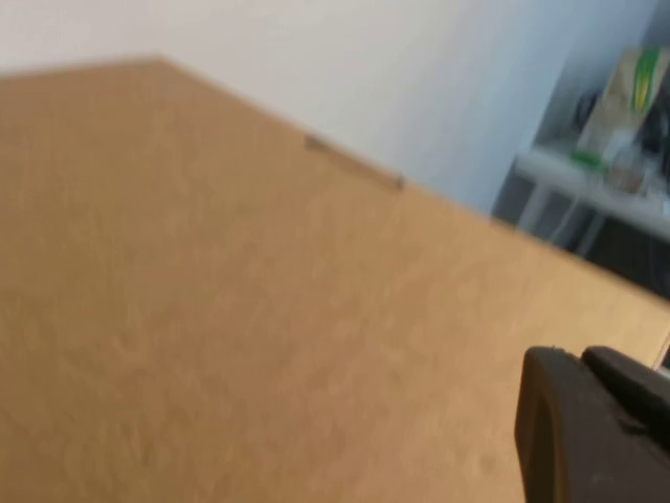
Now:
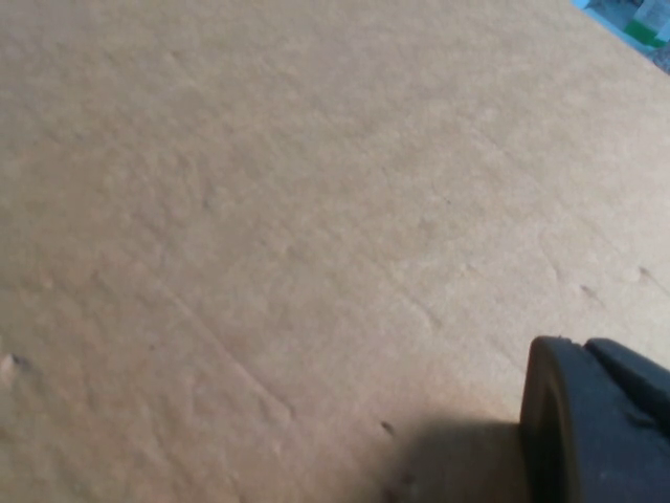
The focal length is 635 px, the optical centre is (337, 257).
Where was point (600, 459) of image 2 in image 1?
on the gripper
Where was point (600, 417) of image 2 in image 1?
on the gripper
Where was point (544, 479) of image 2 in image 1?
on the gripper
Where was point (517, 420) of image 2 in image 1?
on the gripper
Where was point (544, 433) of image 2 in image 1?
on the gripper
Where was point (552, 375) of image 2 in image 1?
on the gripper
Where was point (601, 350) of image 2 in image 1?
on the gripper
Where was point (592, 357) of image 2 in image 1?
on the gripper
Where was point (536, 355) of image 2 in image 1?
on the gripper
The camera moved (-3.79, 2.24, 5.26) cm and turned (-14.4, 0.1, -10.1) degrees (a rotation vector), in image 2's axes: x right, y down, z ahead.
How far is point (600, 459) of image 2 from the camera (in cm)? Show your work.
Match in image 1: it moves with the camera, so can't triangulate
Estimated depth ≈ 7.5 cm
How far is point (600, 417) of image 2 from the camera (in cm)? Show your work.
Match in image 1: it moves with the camera, so can't triangulate
Estimated depth ≈ 8.6 cm
